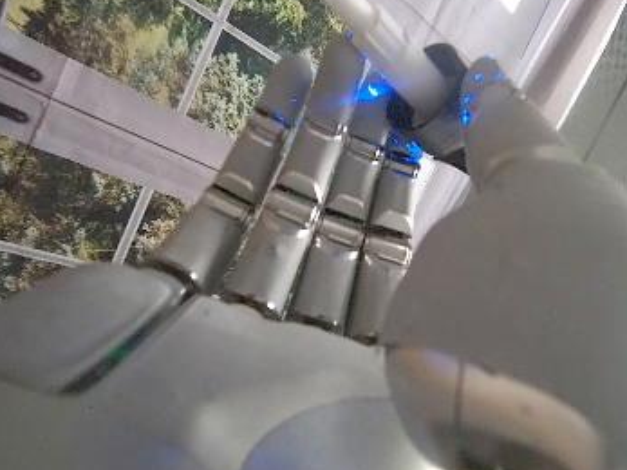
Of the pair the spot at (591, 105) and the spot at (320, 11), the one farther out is the spot at (591, 105).
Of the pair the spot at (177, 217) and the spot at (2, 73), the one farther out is the spot at (177, 217).
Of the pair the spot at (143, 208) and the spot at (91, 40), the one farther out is the spot at (143, 208).
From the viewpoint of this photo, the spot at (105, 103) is 500 millimeters away.
